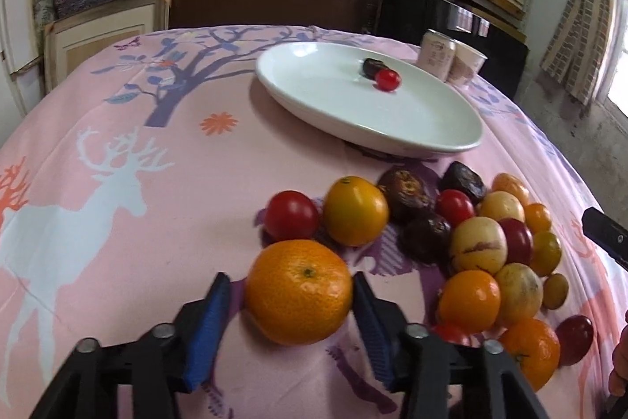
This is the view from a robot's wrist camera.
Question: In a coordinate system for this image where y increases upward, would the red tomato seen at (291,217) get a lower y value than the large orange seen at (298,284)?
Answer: No

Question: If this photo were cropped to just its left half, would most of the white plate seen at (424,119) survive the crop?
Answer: No

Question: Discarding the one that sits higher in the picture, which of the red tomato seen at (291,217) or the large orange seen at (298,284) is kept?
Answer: The large orange

